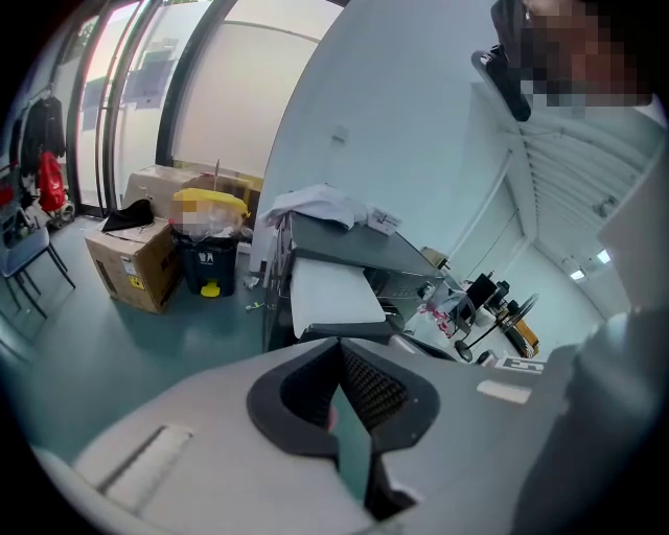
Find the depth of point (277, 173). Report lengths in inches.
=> 33.3 in
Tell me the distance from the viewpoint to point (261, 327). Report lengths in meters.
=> 0.932 m
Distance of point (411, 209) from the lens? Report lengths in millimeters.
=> 1266 mm
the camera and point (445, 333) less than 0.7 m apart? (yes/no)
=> no
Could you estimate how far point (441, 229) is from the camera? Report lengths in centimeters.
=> 154.3 cm
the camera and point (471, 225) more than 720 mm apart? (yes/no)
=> yes
